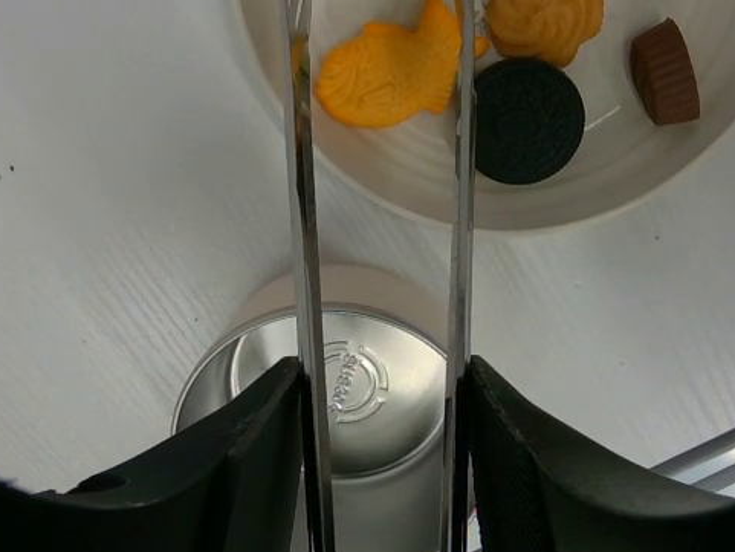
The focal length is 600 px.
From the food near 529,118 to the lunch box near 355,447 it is 6 inches.
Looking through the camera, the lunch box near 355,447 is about 11 inches away.
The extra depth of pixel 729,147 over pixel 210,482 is 6 inches.
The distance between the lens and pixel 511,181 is 9 inches.
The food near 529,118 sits 9 inches from the camera.
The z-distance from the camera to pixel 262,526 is 4 inches.
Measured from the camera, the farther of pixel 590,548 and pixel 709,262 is pixel 709,262.
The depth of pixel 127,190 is 10 inches.
